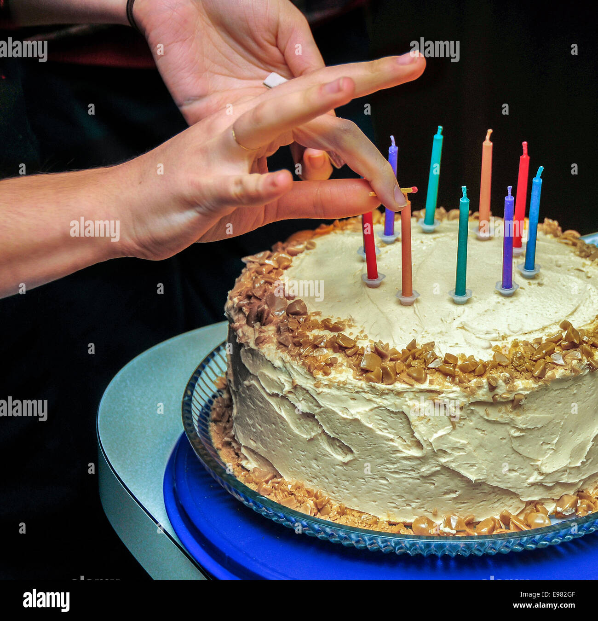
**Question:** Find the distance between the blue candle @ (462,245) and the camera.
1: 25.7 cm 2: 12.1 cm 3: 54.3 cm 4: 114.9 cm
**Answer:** 3

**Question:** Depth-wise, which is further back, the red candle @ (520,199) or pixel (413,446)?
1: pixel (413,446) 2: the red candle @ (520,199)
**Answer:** 2

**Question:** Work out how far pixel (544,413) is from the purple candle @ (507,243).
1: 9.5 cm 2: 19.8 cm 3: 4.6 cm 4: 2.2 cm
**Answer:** 1

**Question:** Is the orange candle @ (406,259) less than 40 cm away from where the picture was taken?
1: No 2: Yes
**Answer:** 1

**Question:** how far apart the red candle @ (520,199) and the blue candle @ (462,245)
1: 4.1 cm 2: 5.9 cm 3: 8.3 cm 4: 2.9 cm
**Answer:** 3

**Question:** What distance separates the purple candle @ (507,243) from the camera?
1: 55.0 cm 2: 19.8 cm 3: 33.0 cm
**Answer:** 1

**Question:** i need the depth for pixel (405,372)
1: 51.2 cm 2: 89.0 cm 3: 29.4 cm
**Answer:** 1

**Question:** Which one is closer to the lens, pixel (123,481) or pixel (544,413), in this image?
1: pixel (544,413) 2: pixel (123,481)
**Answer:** 1

